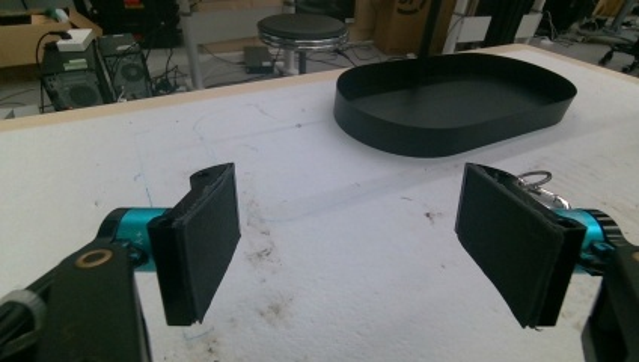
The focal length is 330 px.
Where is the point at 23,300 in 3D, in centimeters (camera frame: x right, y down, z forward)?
(-5.3, 2.2, 5.8)

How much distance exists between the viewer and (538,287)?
7.2 cm

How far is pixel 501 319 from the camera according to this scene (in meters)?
0.170

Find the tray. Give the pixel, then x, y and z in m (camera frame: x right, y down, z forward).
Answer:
(452, 128), at (0.114, -0.043, 0.275)

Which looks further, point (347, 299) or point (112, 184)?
point (112, 184)

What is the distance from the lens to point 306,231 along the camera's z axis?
0.213 meters

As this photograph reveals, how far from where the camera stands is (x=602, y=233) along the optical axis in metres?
0.074

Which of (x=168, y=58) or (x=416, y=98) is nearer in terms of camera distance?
(x=416, y=98)

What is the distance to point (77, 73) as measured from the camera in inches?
41.89

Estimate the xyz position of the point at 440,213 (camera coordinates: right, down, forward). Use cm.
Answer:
(8.8, 2.4, 23.5)

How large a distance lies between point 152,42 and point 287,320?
8.054 feet

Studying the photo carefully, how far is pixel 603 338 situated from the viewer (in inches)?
2.58

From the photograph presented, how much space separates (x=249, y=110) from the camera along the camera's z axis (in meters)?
0.344

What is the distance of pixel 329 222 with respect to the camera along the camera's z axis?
221mm

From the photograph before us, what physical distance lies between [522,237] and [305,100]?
0.319m

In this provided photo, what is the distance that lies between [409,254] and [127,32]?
246.2cm

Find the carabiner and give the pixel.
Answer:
(537, 183)

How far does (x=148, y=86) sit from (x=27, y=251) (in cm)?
137.1
